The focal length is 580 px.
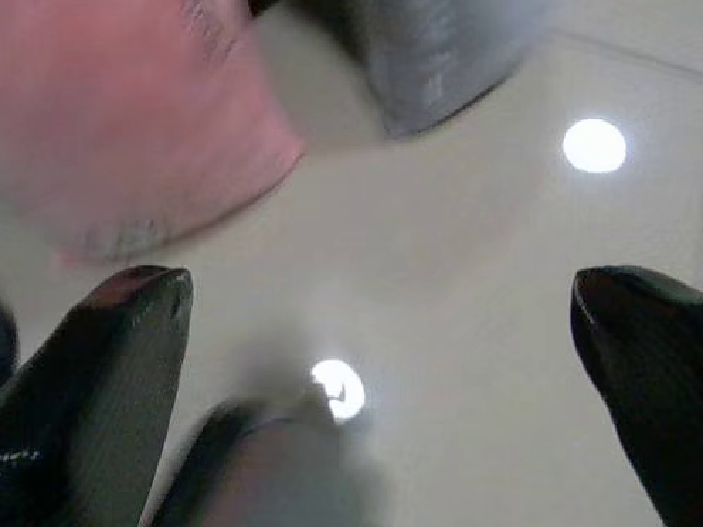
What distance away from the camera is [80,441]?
0.06 metres

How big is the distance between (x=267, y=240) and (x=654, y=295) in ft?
1.71

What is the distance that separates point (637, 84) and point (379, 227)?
0.35m

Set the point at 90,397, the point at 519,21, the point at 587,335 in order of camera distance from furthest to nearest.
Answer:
1. the point at 519,21
2. the point at 587,335
3. the point at 90,397

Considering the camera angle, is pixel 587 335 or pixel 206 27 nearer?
pixel 587 335

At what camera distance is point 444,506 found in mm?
549

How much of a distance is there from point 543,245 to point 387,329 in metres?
0.19

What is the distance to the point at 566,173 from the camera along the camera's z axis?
2.044 ft

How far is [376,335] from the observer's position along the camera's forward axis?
1.891 ft

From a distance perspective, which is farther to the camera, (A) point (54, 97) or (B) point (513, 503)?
(B) point (513, 503)

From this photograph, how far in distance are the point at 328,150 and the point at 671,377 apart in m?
0.55

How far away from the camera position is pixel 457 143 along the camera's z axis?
0.62 meters

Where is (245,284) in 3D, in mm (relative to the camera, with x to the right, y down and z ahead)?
(-106, 20, 576)

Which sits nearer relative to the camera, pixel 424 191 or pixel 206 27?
pixel 206 27

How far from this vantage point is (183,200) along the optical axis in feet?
1.56

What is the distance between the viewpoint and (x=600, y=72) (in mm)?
655

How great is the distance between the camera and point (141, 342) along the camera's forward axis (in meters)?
0.08

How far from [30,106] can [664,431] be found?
13.57 inches

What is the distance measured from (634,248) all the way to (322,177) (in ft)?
1.10

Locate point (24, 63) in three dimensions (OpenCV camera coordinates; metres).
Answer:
(-0.172, -0.105, 0.293)

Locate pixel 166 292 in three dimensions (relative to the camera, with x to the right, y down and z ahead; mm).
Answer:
(-29, 4, 88)

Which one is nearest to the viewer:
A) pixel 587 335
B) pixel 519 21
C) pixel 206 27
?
pixel 587 335

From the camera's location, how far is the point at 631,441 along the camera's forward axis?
0.09 m
